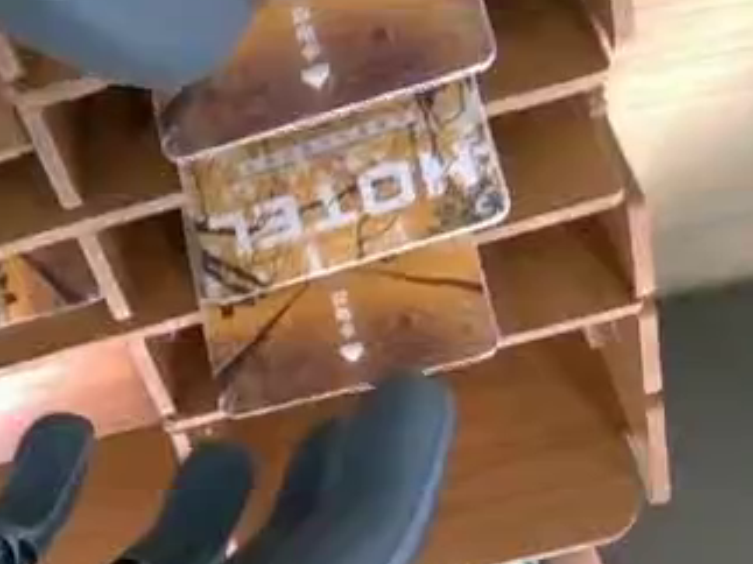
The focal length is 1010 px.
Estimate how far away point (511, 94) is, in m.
0.176
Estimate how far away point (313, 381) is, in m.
0.197
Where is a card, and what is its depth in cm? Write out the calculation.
Pixel: (378, 182)
Edges: (190, 237), (492, 147)
Size in the image = sqrt((492 - 190)^2 + (237 - 147)^2) = 315 px
Real size: about 5.6 cm
Distance from the camera = focal length * real size / size in the image = 1010 * 5.6 / 315 = 18.0 cm
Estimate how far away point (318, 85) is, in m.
0.165
